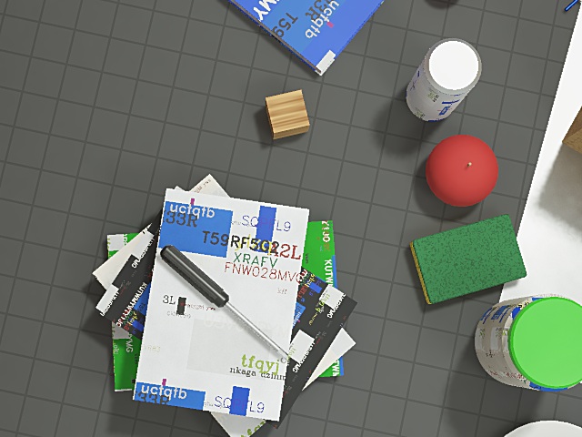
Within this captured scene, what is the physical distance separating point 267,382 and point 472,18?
17.15 inches

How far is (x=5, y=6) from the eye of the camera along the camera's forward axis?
1.15m

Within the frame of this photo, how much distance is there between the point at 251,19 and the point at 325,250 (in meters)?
0.25

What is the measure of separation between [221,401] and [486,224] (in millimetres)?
318

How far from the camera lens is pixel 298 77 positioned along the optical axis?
115.3 cm

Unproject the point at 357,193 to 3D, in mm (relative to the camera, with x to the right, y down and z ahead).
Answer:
(68, -25, 1141)

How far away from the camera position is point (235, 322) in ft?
3.42

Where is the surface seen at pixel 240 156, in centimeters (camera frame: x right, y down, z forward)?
(-5.1, -6.4, 114.2)

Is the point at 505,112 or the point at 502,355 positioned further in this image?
the point at 505,112

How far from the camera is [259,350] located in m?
1.04

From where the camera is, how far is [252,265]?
104.9 centimetres

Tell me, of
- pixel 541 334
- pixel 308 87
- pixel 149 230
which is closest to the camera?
pixel 541 334

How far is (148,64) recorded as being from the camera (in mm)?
1149

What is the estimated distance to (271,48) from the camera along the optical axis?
115.5 cm

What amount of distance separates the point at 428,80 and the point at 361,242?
0.20m

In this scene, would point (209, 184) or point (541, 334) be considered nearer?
point (541, 334)

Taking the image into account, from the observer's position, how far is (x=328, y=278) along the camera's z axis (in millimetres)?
1114
